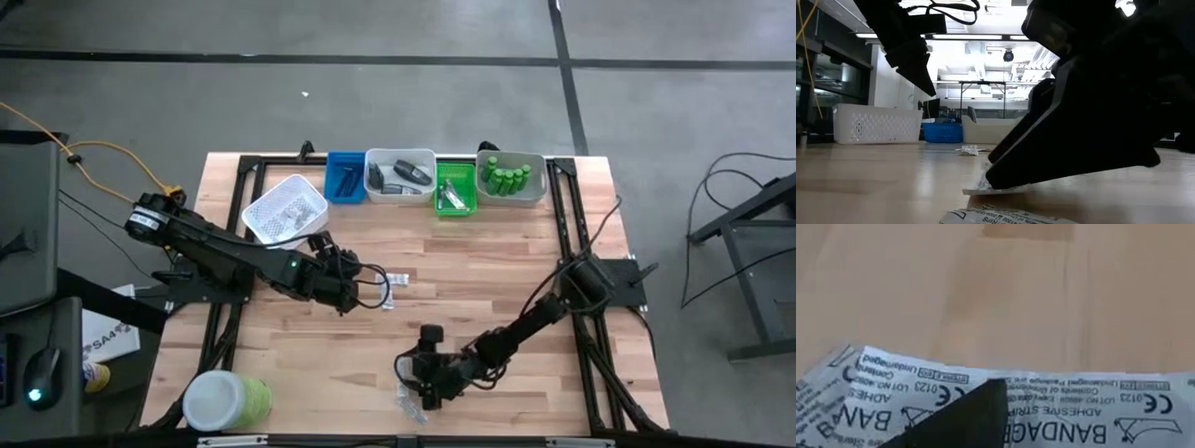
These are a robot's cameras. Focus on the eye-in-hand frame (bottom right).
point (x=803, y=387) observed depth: 12 centimetres
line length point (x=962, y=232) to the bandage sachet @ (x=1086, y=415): 8 centimetres
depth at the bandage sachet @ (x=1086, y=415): 11 centimetres
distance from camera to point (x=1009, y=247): 14 centimetres
